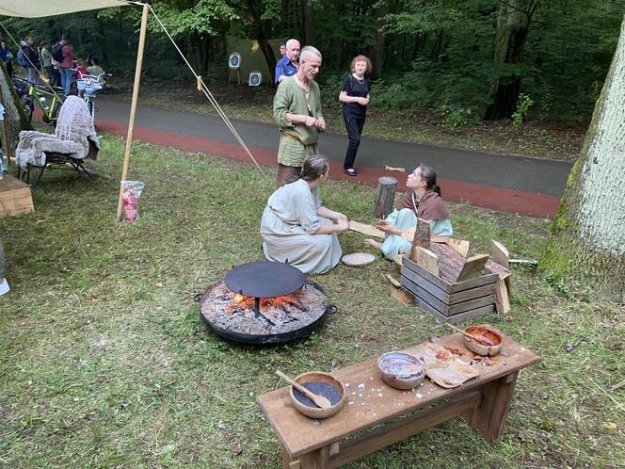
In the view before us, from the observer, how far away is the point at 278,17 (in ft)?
48.5

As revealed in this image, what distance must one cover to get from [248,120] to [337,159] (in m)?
4.40

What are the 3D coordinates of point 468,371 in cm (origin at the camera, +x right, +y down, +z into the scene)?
(81, 71, 242)

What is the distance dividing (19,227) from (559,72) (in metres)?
12.3

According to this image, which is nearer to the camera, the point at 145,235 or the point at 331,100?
the point at 145,235

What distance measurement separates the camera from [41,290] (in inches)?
162

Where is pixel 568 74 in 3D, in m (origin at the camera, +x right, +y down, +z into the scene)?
(6.49, -4.04, 11.77)

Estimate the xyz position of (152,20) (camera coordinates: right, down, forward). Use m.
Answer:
(-4.59, -6.13, 13.32)

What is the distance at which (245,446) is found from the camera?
8.77 feet

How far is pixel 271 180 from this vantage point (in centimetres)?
737

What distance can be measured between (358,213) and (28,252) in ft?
12.4

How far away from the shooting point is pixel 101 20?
20812 mm

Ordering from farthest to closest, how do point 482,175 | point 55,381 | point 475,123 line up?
point 475,123 > point 482,175 > point 55,381

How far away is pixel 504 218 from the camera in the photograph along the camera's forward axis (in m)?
6.21

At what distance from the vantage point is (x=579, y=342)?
3625mm

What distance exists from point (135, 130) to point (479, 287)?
9.32 meters

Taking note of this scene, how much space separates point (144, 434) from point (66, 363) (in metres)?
0.95

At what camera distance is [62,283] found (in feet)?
13.9

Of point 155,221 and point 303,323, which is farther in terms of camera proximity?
point 155,221

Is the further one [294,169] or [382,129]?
[382,129]

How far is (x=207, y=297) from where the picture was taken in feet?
12.4

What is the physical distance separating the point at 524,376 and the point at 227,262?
9.35 ft

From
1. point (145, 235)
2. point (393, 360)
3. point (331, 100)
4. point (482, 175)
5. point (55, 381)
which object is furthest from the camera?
point (331, 100)
